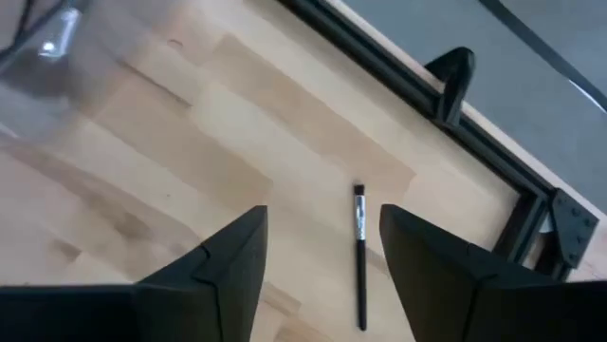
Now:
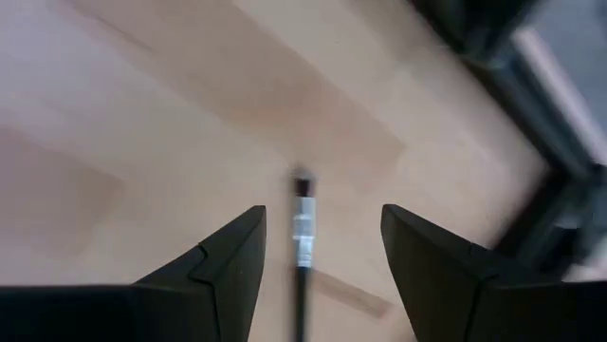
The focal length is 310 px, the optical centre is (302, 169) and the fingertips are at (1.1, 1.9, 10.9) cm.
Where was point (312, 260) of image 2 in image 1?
[365, 237]
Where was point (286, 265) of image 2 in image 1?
[352, 238]
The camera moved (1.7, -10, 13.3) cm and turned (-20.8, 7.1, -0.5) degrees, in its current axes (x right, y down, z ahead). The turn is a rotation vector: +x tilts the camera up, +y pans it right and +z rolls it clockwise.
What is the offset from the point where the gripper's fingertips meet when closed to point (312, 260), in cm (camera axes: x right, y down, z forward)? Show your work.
In image 1: (365, 237)
Lens distortion: small
Corrected for the turn = (365, 237) rotated by (20.8, -7.1, 0.5) degrees = (325, 123)
Shift in y = 123 - 260 = -137 px
Pixels from centre = 123 - 169 = -46 px
Depth = (focal length * move down - pixels from centre * move ahead) / shift = (310 * (-10) - (-46) * 13.3) / (-137) = (-3100 - (-611.8)) / (-137) = -2488.2 / (-137) = 18.2 cm
Right of the camera = (x - centre x) * depth / focal length = (312 - 302) * 18.2 / 310 = 0.6 cm
Down from the camera = (y - centre y) * depth / focal length = (260 - 169) * 18.2 / 310 = 5.3 cm
From the fingertips = (right, down, depth) - fingertips = (0.6, 5.3, 18.2) - (1.1, 1.9, 10.9) = (-0.5, 3.4, 7.3) cm
If I closed now, would that point be between the fingertips? no
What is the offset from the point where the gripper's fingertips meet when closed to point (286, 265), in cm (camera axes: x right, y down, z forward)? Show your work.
In image 1: (352, 238)
Lens distortion: small
Corrected for the turn = (352, 238) rotated by (20.8, -7.1, 0.5) degrees = (312, 124)
Shift in y = 124 - 265 = -141 px
Pixels from centre = 124 - 169 = -45 px
Depth = (focal length * move down - pixels from centre * move ahead) / shift = (310 * (-10) - (-45) * 13.3) / (-141) = (-3100 - (-598.5)) / (-141) = -2501.5 / (-141) = 17.7 cm
Right of the camera = (x - centre x) * depth / focal length = (286 - 302) * 17.7 / 310 = -0.9 cm
Down from the camera = (y - centre y) * depth / focal length = (265 - 169) * 17.7 / 310 = 5.5 cm
From the fingertips = (right, down, depth) - fingertips = (-0.9, 5.5, 17.7) - (1.1, 1.9, 10.9) = (-2.0, 3.6, 6.8) cm
If I closed now, would that point be between the fingertips? no
